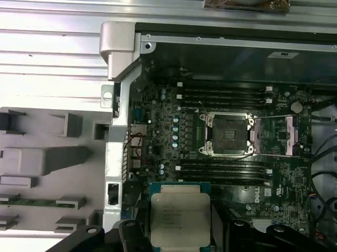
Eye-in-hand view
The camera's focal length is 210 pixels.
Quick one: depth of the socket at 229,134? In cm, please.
35.1 cm
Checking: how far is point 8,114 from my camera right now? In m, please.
0.335 m
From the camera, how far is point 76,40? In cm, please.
37.4 cm
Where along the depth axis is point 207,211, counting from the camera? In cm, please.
14.4 cm
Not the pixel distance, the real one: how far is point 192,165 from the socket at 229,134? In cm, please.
8.0 cm
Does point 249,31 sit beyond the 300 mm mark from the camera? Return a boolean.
false
